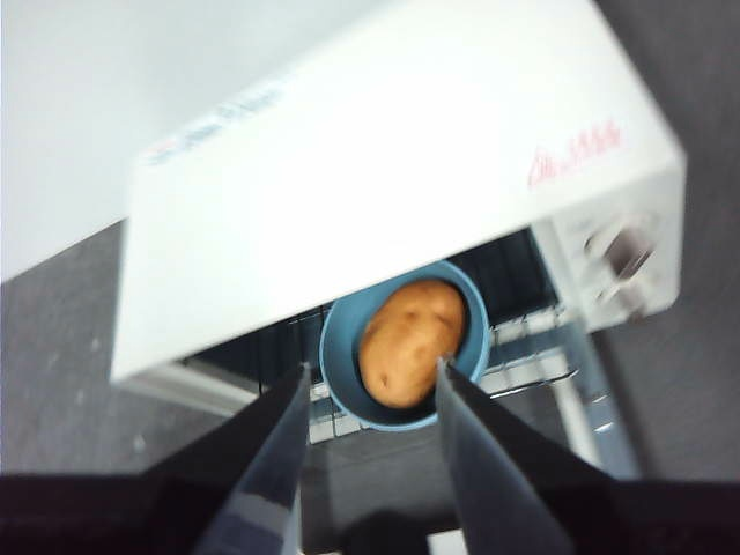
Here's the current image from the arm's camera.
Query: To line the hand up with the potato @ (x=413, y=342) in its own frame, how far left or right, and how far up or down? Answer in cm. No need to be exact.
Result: It's 2 centimetres right and 9 centimetres down in the gripper's frame.
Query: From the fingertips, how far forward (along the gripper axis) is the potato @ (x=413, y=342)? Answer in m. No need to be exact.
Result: About 0.18 metres along the axis.
